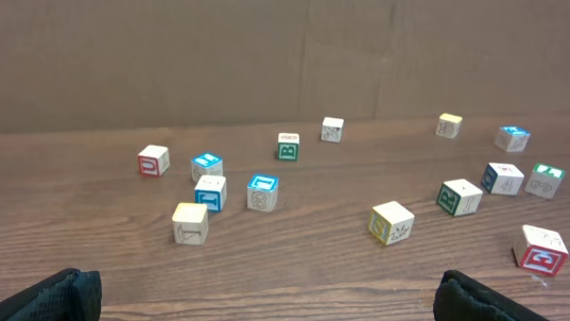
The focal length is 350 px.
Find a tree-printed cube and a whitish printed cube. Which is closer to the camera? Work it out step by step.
Tree-printed cube: pixel (459, 198), depth: about 38.5 cm
Whitish printed cube: pixel (541, 254), depth: about 31.4 cm
Compare the depths: 31.4 < 38.5
Closer: whitish printed cube
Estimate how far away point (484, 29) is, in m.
0.601
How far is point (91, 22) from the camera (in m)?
0.550
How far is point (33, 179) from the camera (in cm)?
46.1
